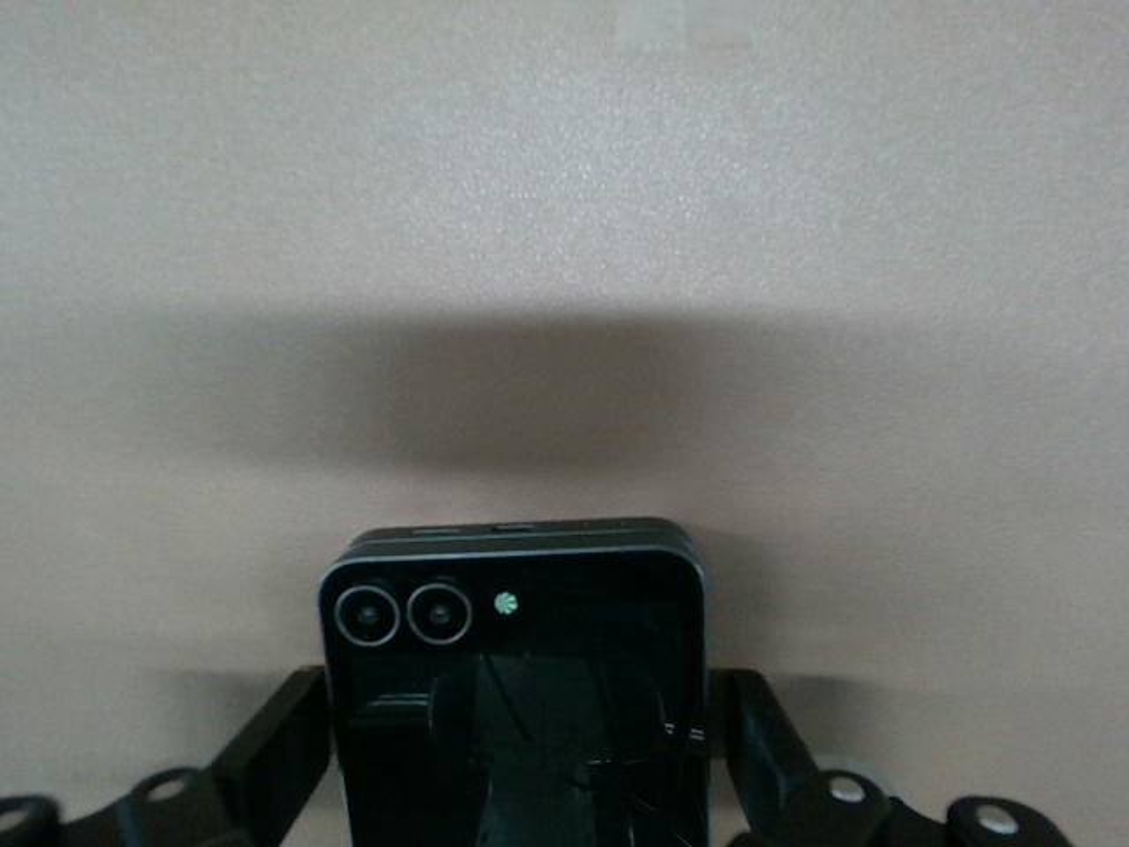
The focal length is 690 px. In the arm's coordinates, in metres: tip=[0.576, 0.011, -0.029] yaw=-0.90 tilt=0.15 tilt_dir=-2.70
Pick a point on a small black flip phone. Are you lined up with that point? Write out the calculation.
Small black flip phone: pixel (517, 708)
Going straight down, the gripper lands at: (527, 689)
Error right in the image ≈ 0.002 m
Error up in the image ≈ 0.017 m (measured in the arm's xy plane; from this camera angle, the point appears below the landing spot)
Image right, in the arm's axes = (cos(yaw), sin(yaw)) = (cos(-0.90), sin(-0.90)) = (0.622, -0.783)
Image up, in the arm's axes = (-sin(yaw), cos(yaw)) = (0.783, 0.622)
Move = error right × image right + error up × image up = 0.002 × (0.622, -0.783) + 0.017 × (0.783, 0.622) = (0.015, 0.009) m
Goal = tip + move = (0.576, 0.011) + (0.015, 0.009) = (0.591, 0.020) m
Distance to move = √(0.015² + 0.009²) = 0.017 m
Lined up (within 0.02 m)? 0.017 < 0.02, so yes
